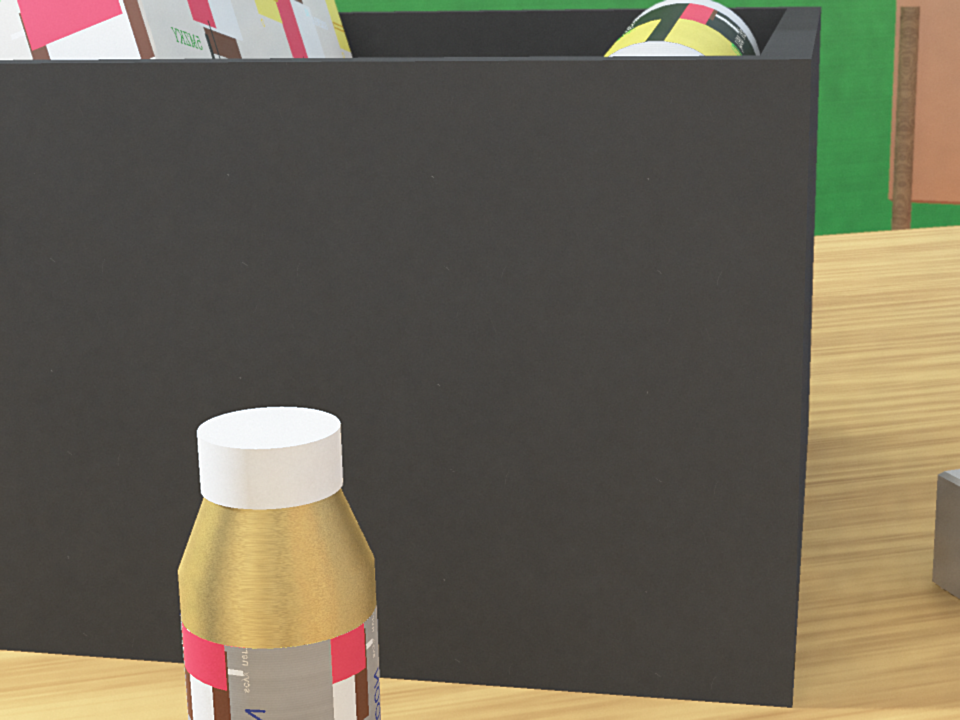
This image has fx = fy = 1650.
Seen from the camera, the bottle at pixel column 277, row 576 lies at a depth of 33.8cm.
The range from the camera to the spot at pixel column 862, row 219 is 395.8cm.
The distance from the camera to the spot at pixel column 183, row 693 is 45.5cm.
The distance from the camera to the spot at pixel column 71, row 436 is 46.3cm.
